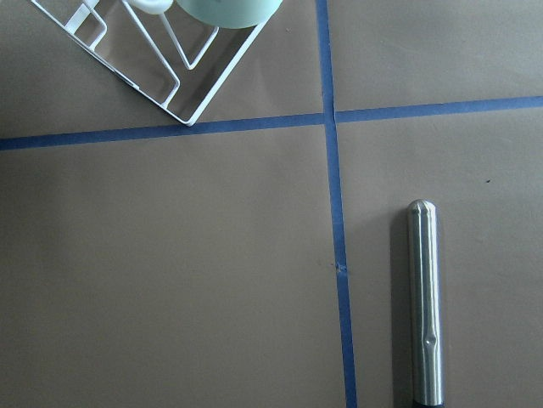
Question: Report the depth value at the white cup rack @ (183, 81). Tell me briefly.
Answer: The white cup rack @ (183, 81) is at a depth of 13.3 in.

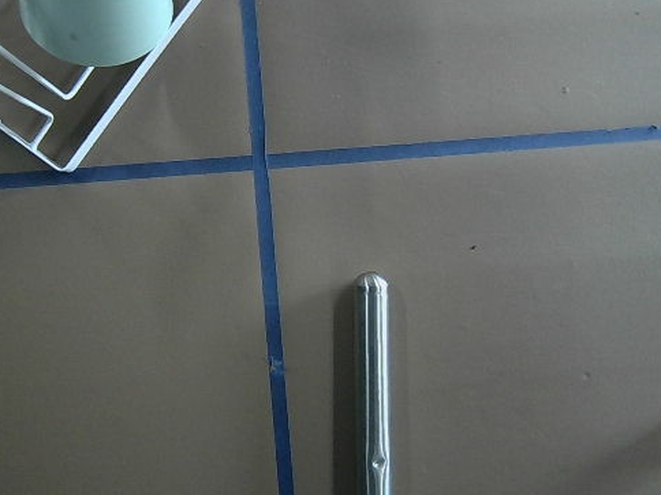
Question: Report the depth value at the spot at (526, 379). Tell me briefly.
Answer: The spot at (526, 379) is at a depth of 16.9 in.

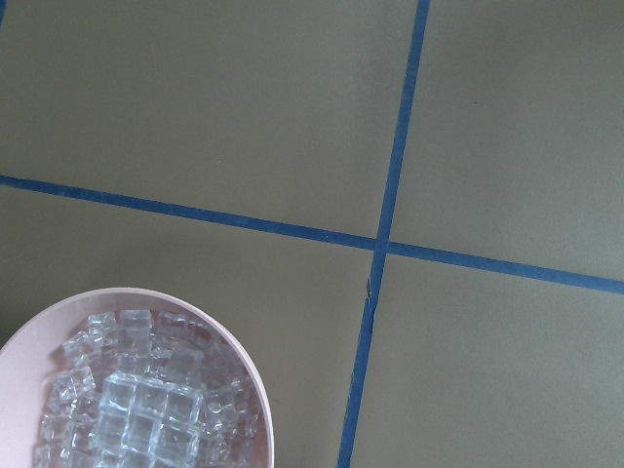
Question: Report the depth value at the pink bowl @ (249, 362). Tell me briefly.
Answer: The pink bowl @ (249, 362) is at a depth of 11.4 in.

